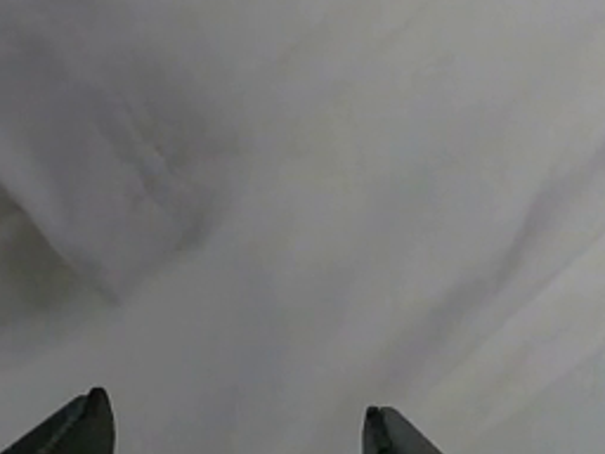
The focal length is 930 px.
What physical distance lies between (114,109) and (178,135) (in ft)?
0.046

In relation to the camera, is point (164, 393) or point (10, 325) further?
point (164, 393)

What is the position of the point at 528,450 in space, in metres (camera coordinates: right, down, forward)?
(0.067, 0.067, 0.273)

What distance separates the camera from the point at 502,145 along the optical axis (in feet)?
0.721

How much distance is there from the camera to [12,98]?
0.163m

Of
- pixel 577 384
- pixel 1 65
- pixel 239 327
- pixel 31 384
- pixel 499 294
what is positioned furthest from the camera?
pixel 577 384

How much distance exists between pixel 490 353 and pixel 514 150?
0.188 ft

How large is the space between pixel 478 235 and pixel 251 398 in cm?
6.8

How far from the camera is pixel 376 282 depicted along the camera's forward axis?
0.219 m

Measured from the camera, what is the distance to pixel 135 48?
0.171m

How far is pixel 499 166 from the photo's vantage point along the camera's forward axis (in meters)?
0.222

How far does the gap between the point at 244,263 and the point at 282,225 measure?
0.038ft

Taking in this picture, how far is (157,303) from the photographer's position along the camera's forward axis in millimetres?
191

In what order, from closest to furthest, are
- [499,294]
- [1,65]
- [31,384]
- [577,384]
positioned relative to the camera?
[1,65] → [31,384] → [499,294] → [577,384]

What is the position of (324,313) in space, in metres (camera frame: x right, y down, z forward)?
(0.005, 0.020, 0.215)

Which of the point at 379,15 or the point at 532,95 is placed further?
the point at 532,95

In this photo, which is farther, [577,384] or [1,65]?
[577,384]

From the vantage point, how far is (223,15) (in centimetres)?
17.7

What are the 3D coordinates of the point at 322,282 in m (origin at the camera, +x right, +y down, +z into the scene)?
(0.005, 0.013, 0.212)

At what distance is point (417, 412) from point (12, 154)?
12.8cm

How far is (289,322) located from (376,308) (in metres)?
0.024

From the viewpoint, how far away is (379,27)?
0.194m

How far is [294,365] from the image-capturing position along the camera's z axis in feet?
0.709
